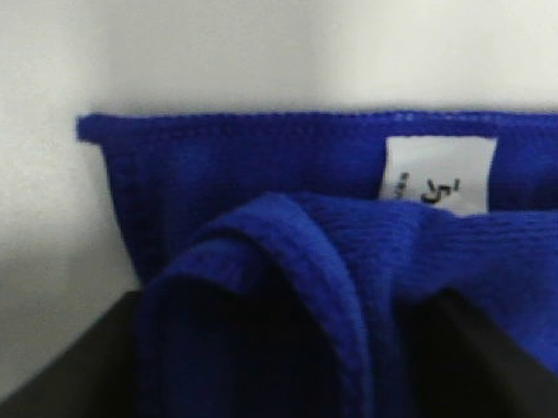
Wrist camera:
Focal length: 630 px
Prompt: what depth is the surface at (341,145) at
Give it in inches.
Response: 4.8in.

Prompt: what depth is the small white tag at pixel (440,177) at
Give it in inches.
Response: 5.0in.

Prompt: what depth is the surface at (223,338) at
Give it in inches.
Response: 4.1in.

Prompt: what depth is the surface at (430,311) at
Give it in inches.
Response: 4.4in.

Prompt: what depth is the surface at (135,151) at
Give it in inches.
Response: 4.6in.

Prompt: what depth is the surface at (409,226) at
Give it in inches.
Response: 4.4in.

